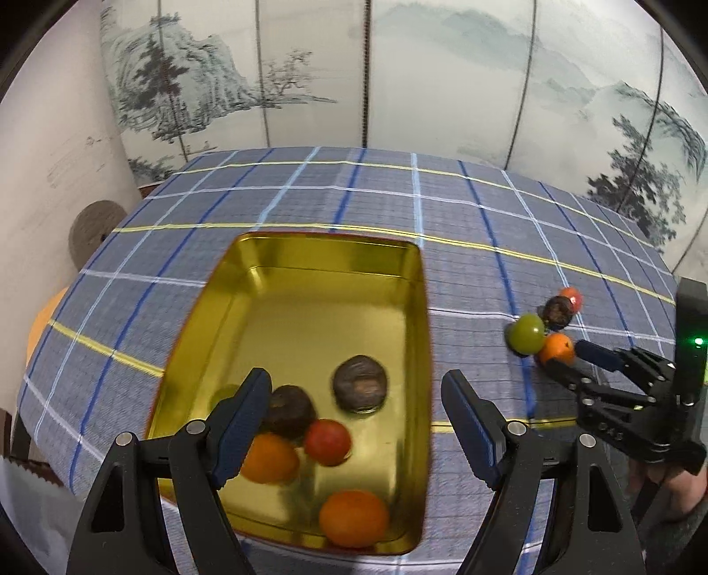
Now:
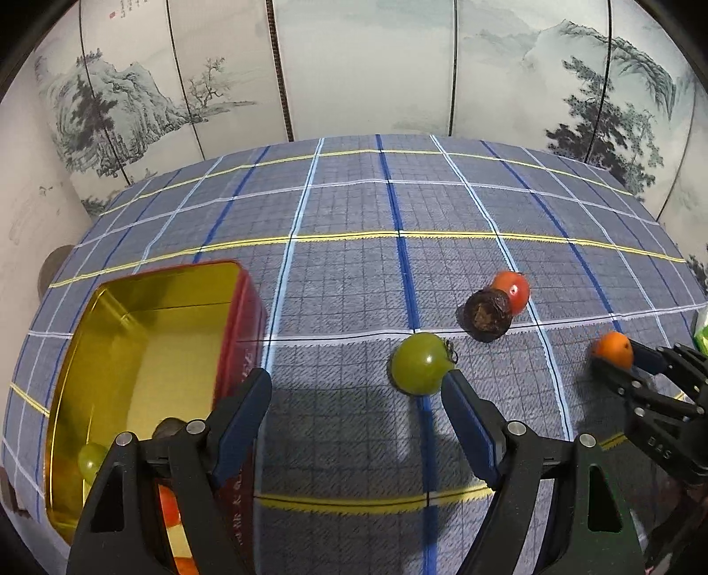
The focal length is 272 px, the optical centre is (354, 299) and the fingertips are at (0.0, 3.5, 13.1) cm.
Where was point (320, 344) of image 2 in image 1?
[457, 316]
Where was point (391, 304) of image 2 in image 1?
[499, 296]
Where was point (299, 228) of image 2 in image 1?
[422, 229]
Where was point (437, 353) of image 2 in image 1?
[540, 328]
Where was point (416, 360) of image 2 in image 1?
[529, 331]
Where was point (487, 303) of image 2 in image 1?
[560, 304]
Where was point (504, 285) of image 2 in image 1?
[568, 295]
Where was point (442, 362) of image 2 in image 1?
[542, 334]
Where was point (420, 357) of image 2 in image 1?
[531, 329]
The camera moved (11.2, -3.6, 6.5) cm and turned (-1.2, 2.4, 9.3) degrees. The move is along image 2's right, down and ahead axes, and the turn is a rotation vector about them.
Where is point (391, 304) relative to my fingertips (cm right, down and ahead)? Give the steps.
Same point in image 1: (499, 296)
Lens distortion: too large to triangulate
Estimated depth ~ 20.0 cm
Right of the camera = (x - centre x) * depth / focal length = (391 - 354) * 20.0 / 272 = 2.7 cm
Down from the camera = (y - centre y) * depth / focal length = (304 - 299) * 20.0 / 272 = 0.4 cm
Offset = (right, down, depth) - fingertips = (2.7, 0.4, 20.0) - (0.0, 3.5, 13.1) = (2.7, -3.1, 6.9) cm
If I closed now, would that point be between the fingertips? no
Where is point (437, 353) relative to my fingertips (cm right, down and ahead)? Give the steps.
Same point in image 1: (540, 328)
Lens distortion: too large to triangulate
Estimated depth ~ 13.9 cm
Right of the camera ~ 4.4 cm
Down from the camera ~ 2.9 cm
Offset = (right, down, depth) - fingertips = (4.4, 2.9, 13.9) - (0.0, 3.5, 13.1) = (4.4, -0.6, 0.8) cm
If I closed now, would that point be between the fingertips? maybe
